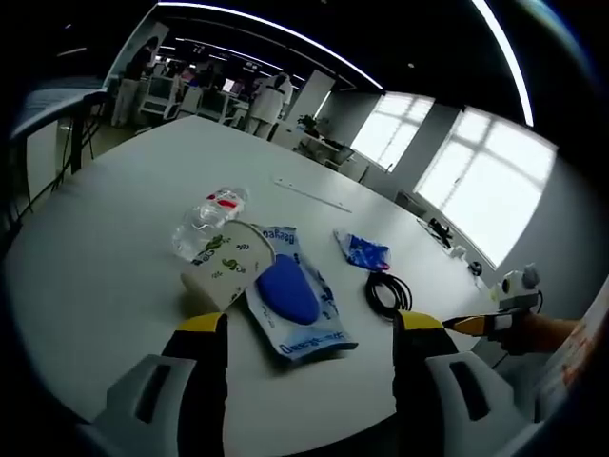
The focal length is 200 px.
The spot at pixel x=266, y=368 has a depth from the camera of 0.15m.
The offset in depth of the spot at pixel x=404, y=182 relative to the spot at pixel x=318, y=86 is -1.96m.
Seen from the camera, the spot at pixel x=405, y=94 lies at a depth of 3.35m.
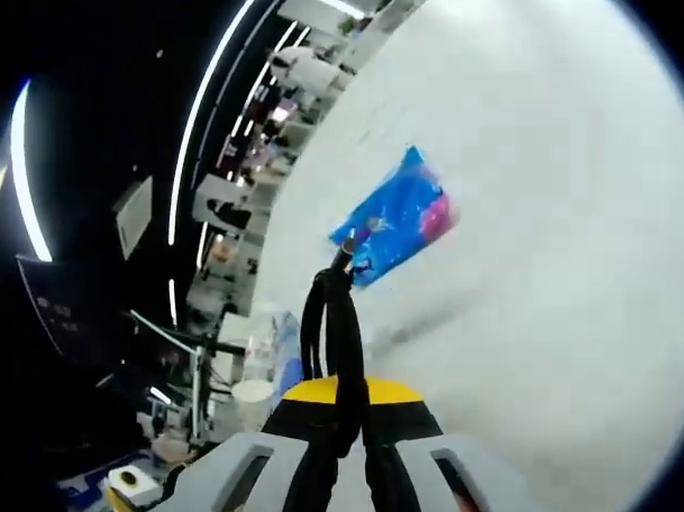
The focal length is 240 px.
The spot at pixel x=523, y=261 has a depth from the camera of 0.10m.
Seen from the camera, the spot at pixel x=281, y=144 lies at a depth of 2.47m.
